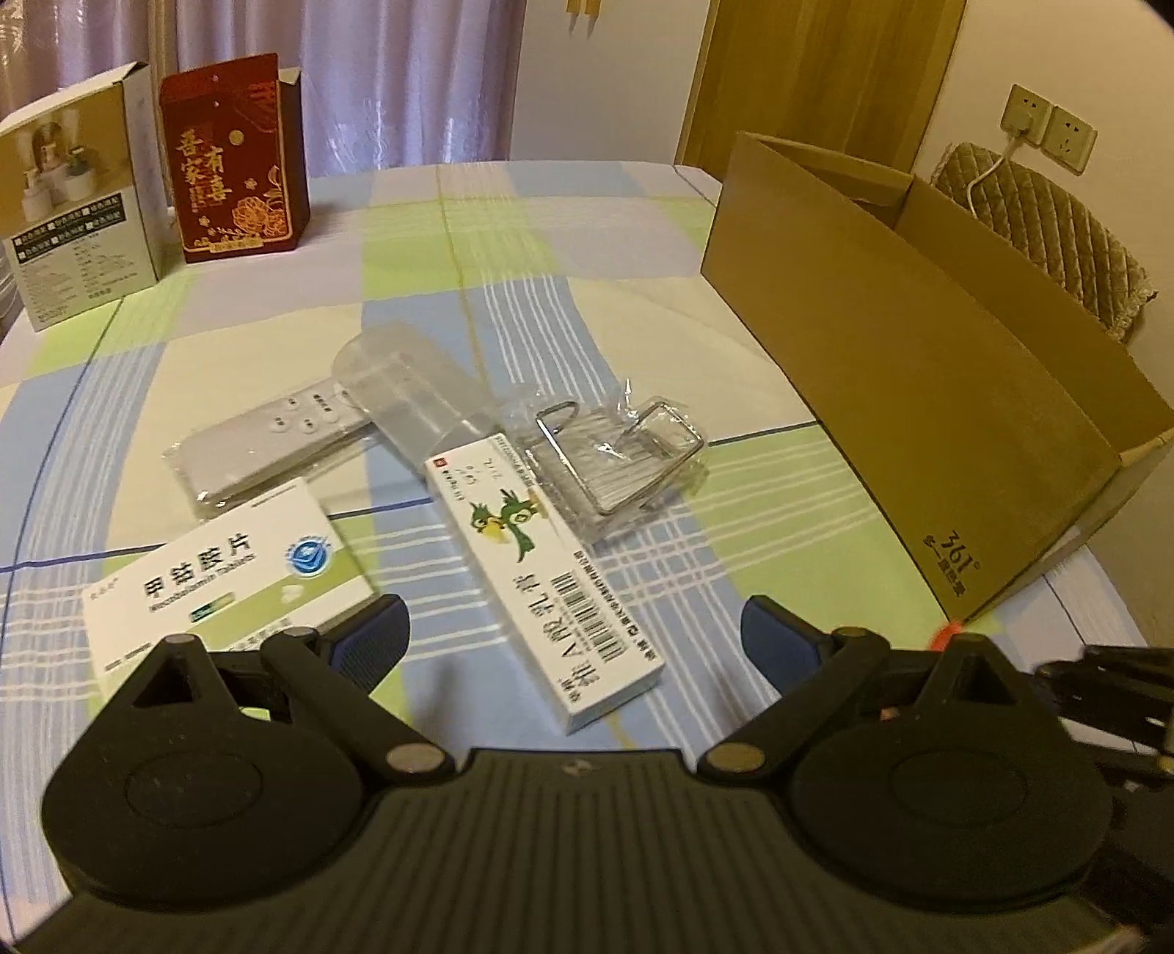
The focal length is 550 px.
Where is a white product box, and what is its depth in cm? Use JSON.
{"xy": [588, 654], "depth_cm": 17.8}
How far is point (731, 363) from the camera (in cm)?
34.6
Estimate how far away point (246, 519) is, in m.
0.19
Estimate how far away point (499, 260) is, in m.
0.39
